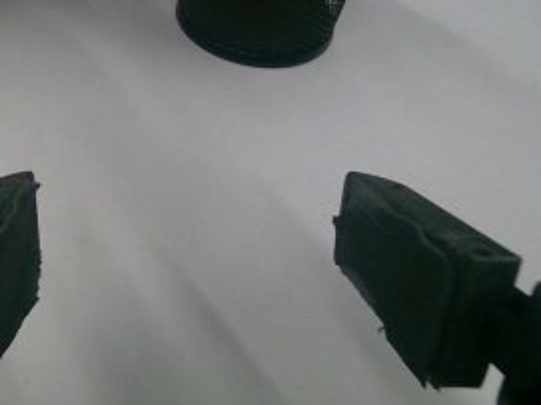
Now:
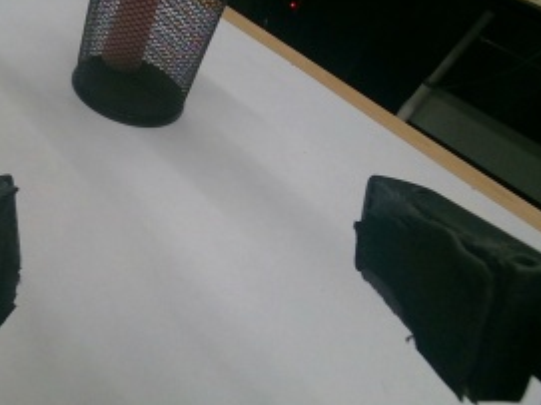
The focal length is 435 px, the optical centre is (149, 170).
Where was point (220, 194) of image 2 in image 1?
[393, 165]
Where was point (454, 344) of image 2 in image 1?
on the gripper
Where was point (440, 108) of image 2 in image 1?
out of view
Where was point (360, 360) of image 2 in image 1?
out of view
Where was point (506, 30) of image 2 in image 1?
out of view
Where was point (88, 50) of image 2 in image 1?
out of view
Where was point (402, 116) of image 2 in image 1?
out of view
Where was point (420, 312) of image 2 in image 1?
on the gripper
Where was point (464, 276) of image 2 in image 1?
on the gripper
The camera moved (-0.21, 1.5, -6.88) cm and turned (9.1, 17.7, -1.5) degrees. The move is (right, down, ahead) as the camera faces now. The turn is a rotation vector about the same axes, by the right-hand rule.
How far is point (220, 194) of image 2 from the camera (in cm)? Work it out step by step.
In image 1: (393, 165)
Lens distortion: small
With the camera's turn undone = (393, 165) rotated by (-9.1, -17.7, 1.5) degrees = (239, 236)
Parallax in y = 236 - 194 = 42 px
Pixels from centre = 236 - 170 = 66 px
Depth = (focal length * move down - pixels from centre * move ahead) / parallax = (435 * 1.5 - 66 * (-6.88)) / 42 = (652.5 - (-454.08)) / 42 = 1106.58 / 42 = 26.3 cm
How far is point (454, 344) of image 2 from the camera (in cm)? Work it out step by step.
In image 1: it moves with the camera, so can't triangulate
Estimated depth ≈ 6.8 cm
